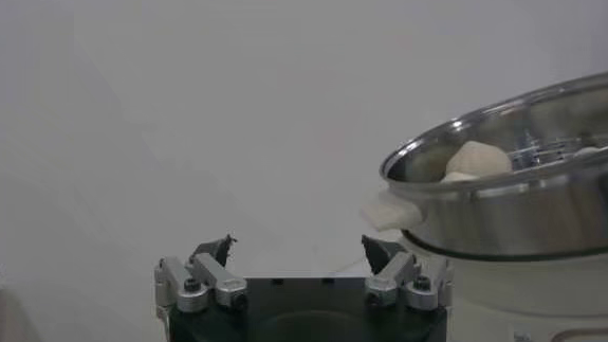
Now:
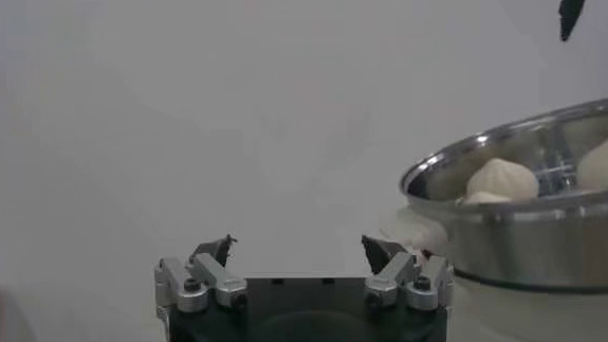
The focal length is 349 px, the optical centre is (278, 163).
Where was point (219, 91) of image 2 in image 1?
[207, 87]
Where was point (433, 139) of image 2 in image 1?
[415, 125]
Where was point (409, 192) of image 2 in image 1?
[389, 176]
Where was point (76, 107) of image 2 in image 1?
[67, 107]
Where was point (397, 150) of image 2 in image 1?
[381, 138]
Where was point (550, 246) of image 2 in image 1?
[511, 218]
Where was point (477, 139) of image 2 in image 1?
[453, 124]
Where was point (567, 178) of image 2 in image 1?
[537, 157]
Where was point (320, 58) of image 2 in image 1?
[304, 51]
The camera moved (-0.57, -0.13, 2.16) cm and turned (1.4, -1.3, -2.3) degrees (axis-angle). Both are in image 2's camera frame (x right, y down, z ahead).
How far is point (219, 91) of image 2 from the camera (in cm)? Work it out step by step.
In image 1: (207, 87)
Lens distortion: small
With the camera's turn undone = (207, 87) rotated by (-1.4, 1.3, 2.3) degrees = (218, 94)
Disparity in y = 94 - 91 = 3 px, too small to triangulate
Estimated depth ≈ 62.0 cm
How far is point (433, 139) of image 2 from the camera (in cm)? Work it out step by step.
In image 1: (415, 125)
Lens distortion: small
With the camera's turn undone = (415, 125) rotated by (-1.4, 1.3, 2.3) degrees = (425, 139)
Disparity in x = 425 - 433 = -8 px, too small to triangulate
Estimated depth ≈ 66.4 cm
